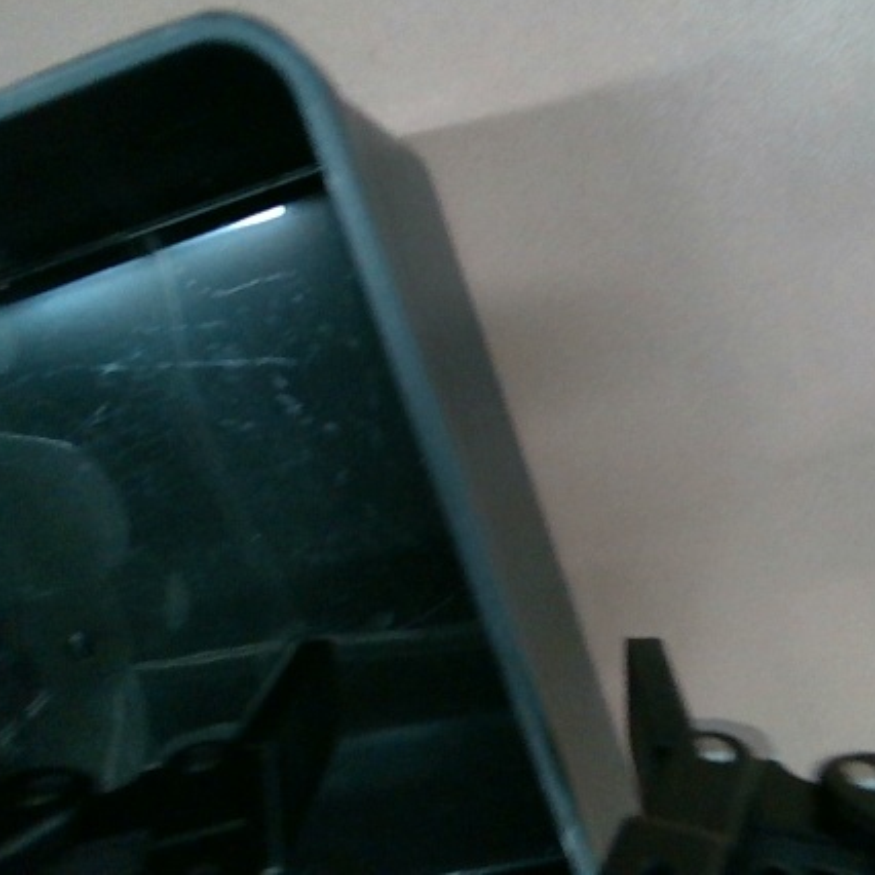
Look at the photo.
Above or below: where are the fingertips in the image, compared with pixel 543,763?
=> Above.
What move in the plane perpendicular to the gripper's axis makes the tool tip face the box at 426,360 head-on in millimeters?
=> Left 3 mm / up 70 mm.
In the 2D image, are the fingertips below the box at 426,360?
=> Yes.
